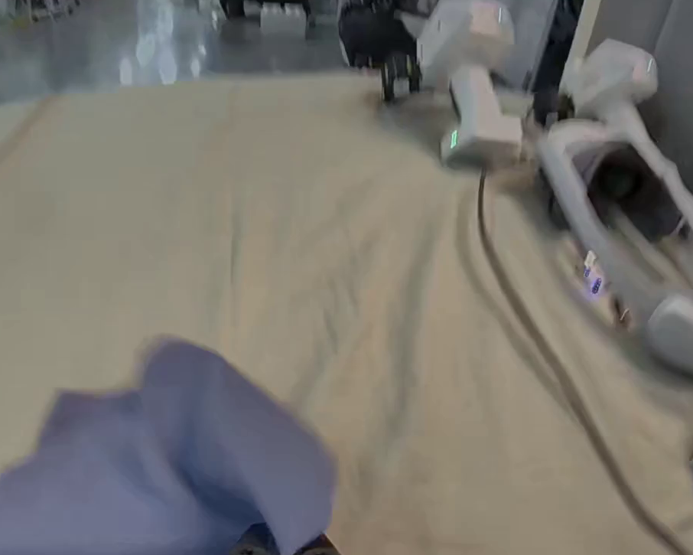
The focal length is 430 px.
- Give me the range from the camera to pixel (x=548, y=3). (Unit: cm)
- 187.0 centimeters
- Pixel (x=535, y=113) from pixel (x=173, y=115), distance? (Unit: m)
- 0.505 meters
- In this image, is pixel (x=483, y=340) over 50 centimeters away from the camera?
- no
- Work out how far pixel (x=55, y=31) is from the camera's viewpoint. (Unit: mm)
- 3104 millimeters
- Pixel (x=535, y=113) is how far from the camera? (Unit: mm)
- 597 millimeters
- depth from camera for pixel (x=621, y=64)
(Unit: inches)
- 18.1 inches
